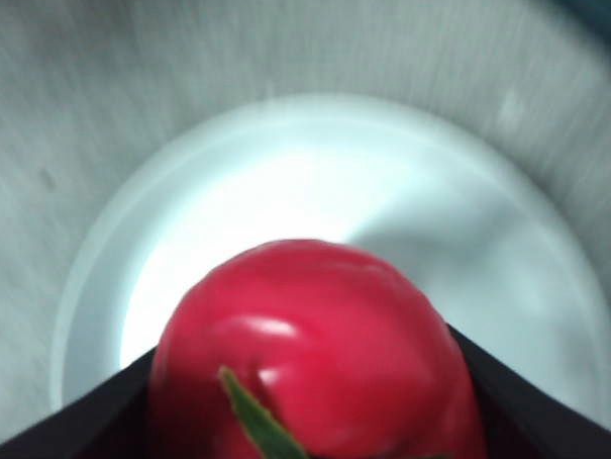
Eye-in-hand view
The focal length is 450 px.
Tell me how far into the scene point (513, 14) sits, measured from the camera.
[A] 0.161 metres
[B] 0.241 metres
A
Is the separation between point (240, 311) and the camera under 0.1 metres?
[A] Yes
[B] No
A
